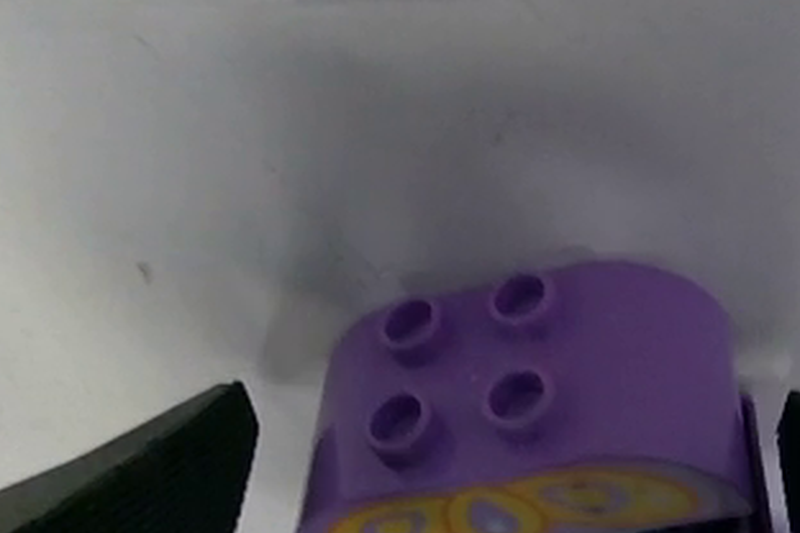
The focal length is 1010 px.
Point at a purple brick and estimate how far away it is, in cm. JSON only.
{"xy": [557, 406], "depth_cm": 12.0}
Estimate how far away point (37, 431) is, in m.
0.17
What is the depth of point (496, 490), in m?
0.12
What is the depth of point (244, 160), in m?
0.12
